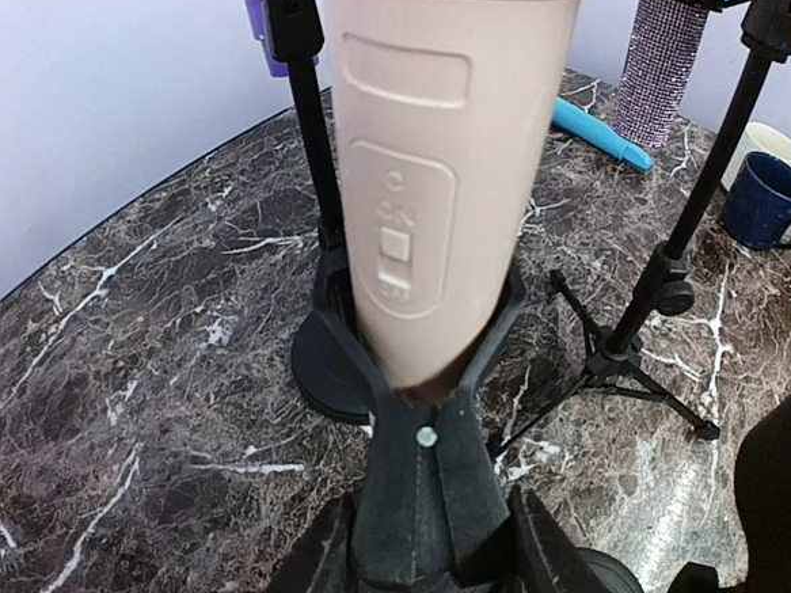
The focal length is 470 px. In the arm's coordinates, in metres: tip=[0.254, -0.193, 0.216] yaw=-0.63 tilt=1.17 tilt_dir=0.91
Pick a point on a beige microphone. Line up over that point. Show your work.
Beige microphone: pixel (449, 33)
Where the gripper would land: (432, 516)
Offset right in the picture ~ -0.001 m
Offset up in the picture ~ 0.042 m
Picture right, in the arm's axes = (cos(yaw), sin(yaw)) = (cos(-0.63), sin(-0.63)) = (0.808, -0.589)
Picture up, in the arm's axes = (-sin(yaw), cos(yaw)) = (0.589, 0.808)
Move = offset right * picture right + offset up * picture up = -0.001 * (0.808, -0.589) + 0.042 * (0.589, 0.808) = (0.024, 0.035) m
New position = tip + move = (0.254, -0.193) + (0.024, 0.035) = (0.278, -0.158) m
Length of the move = sqrt(0.024**2 + 0.035**2) = 0.042 m
Lined up already (within 0.02 m)? 0.042 >= 0.02, so no
